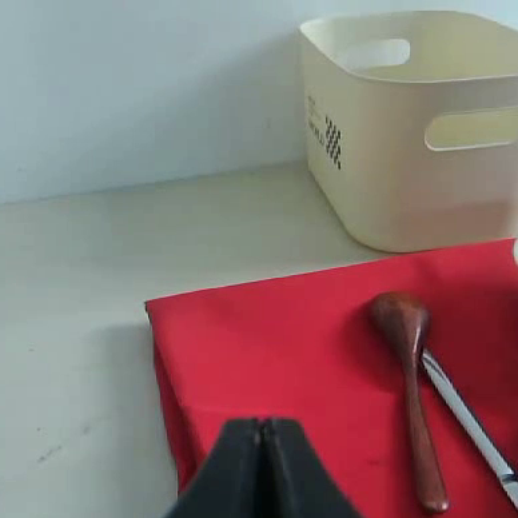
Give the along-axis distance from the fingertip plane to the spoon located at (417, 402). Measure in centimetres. 22.5cm
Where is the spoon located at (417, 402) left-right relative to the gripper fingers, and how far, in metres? right 0.087m
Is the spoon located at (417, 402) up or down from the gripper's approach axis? down
